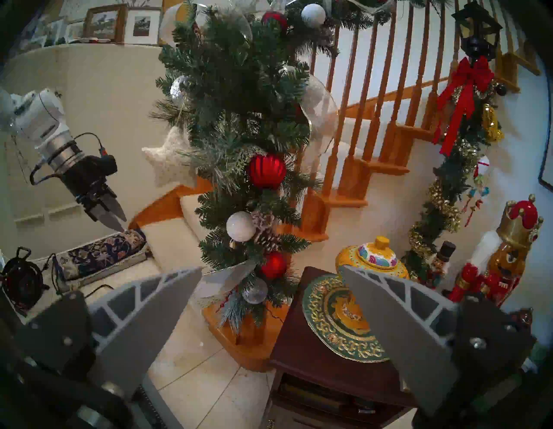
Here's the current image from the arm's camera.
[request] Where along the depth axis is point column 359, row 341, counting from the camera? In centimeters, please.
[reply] Approx. 41.0 cm
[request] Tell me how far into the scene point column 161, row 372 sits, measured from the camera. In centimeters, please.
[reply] Approx. 85.2 cm
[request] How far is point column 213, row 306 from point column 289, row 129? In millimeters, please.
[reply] Approx. 978 mm
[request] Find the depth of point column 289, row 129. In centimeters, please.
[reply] Approx. 37.9 cm
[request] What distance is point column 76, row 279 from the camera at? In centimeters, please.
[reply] Approx. 113.4 cm
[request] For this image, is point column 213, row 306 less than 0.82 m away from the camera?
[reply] No
